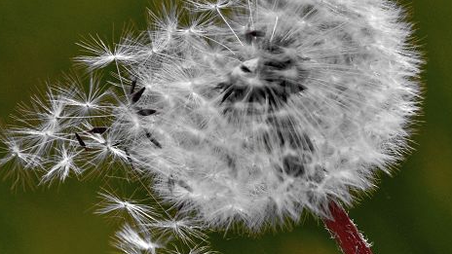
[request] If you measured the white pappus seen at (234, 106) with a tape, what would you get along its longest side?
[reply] 0.055 metres
